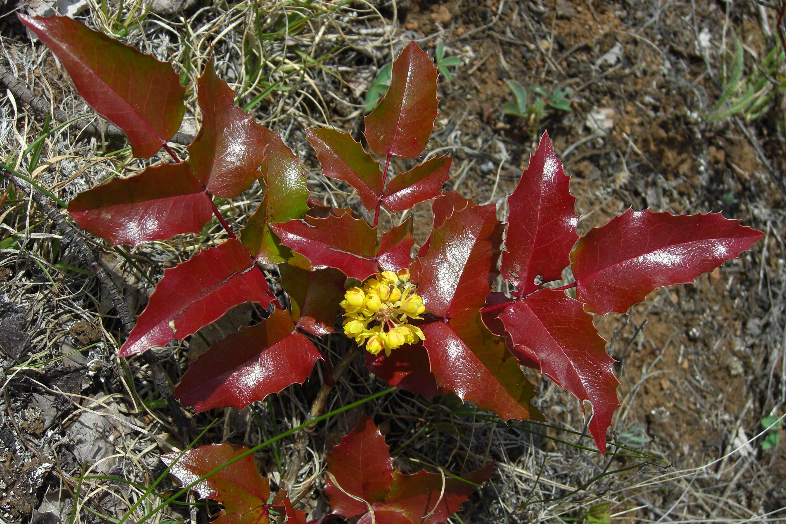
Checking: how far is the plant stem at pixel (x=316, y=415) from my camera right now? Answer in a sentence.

Along the camera's viewing axis, the plant stem at pixel (x=316, y=415) is 22.1 centimeters out.

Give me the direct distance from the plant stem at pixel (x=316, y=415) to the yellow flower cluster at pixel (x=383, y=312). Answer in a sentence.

The plant stem at pixel (x=316, y=415) and the yellow flower cluster at pixel (x=383, y=312) are 6.5 centimeters apart.

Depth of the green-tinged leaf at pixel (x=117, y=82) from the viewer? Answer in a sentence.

Judging by eye, the green-tinged leaf at pixel (x=117, y=82) is 16.5 centimeters from the camera.

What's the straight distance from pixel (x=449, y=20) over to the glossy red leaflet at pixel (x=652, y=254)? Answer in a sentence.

Pixel (x=449, y=20) and the glossy red leaflet at pixel (x=652, y=254) are 17.1 centimeters apart.

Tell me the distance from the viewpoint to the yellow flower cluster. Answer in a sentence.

The depth of the yellow flower cluster is 17.8 centimeters.

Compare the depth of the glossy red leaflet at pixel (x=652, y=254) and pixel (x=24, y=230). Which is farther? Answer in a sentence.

In this photo, of the glossy red leaflet at pixel (x=652, y=254) and pixel (x=24, y=230), the more distant one is pixel (x=24, y=230).

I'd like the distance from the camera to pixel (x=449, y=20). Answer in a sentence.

The camera sees pixel (x=449, y=20) at a depth of 29.6 centimeters.

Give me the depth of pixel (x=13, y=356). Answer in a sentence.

The camera depth at pixel (x=13, y=356) is 20.5 centimeters.

